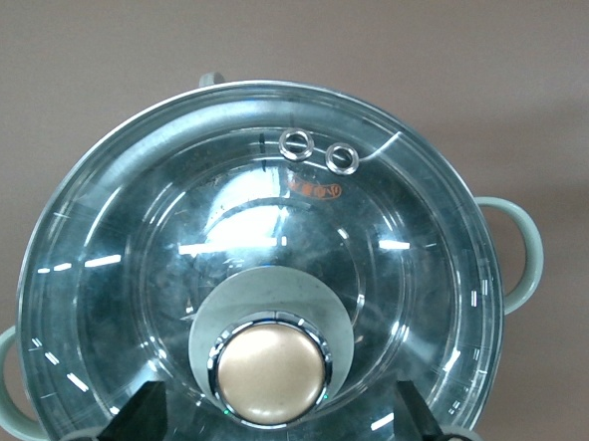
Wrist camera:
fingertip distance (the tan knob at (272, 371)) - 1.3 in
